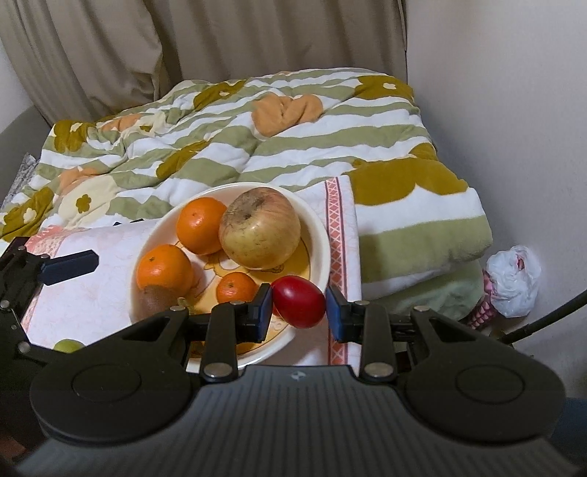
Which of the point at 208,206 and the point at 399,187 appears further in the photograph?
the point at 399,187

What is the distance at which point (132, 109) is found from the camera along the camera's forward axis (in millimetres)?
1111

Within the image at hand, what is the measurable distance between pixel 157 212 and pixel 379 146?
548 mm

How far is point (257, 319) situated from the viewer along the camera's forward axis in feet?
0.329

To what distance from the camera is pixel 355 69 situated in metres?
1.034

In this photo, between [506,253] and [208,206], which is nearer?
[208,206]

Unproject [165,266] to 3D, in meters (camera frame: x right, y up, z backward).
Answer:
(-0.115, -0.036, -0.219)

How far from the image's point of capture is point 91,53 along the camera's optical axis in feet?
2.841

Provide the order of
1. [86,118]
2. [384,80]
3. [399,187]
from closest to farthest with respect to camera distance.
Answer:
[399,187]
[384,80]
[86,118]

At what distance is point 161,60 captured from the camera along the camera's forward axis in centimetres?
100.5

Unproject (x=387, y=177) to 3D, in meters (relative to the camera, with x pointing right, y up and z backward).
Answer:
(0.149, 0.079, -0.431)

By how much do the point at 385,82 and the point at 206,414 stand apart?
3.401 feet

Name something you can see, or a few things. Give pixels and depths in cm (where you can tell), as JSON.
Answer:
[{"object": "kiwi", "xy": [156, 299], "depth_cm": 17.8}, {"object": "red oval fruit", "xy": [299, 301], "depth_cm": 13.2}, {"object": "striped quilt", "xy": [257, 154], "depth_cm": 71.4}, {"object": "white plastic bag", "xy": [514, 283], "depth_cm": 43.4}, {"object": "small green fruit", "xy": [68, 345]}]

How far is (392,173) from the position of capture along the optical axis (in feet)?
1.419

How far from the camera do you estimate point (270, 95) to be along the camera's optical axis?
2.705ft

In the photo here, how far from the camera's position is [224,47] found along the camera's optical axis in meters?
1.086

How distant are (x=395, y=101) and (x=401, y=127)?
0.166 m

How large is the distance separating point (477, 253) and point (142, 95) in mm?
1540
